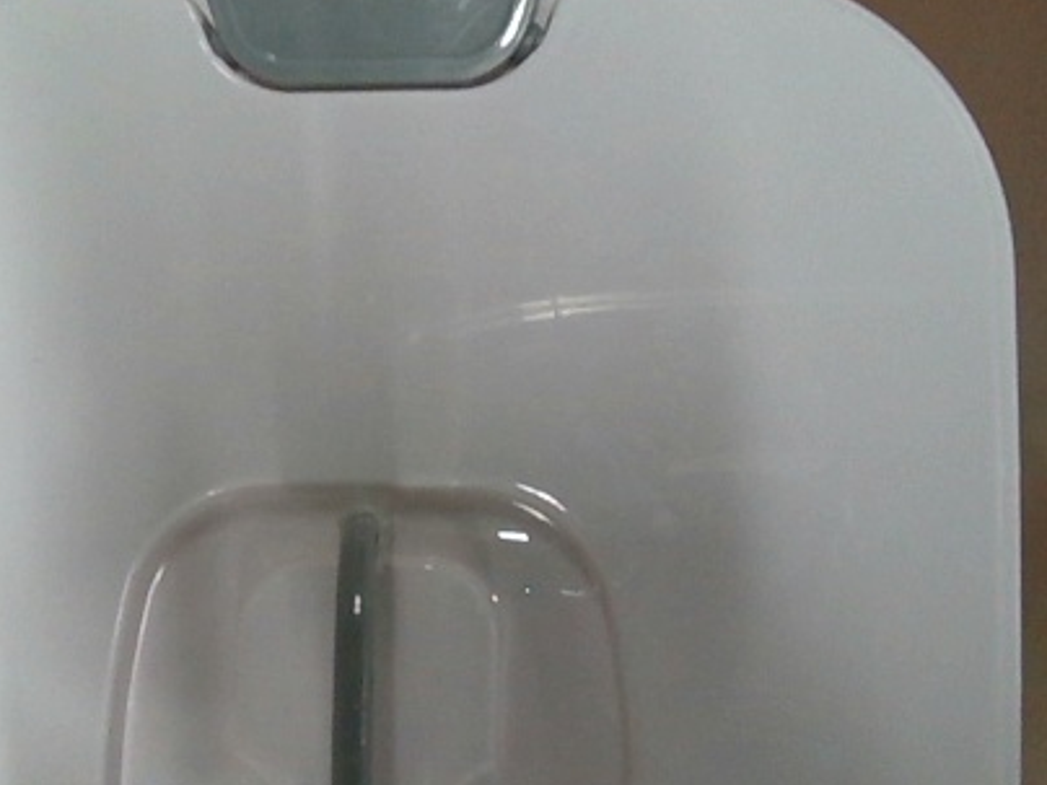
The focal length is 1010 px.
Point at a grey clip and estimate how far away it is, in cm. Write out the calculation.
Position in the image: (320, 6)
Edges: (210, 10), (536, 2)
Size in the image = √((536 − 210)² + (10 − 2)²) = 326 px
Physical size ≈ 5.8 cm
Depth = focal length × physical size ÷ size in the image = 1010 × 5.8 ÷ 326 = 18.0 cm
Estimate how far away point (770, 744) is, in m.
0.190
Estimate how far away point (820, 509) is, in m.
0.187
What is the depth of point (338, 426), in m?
0.196
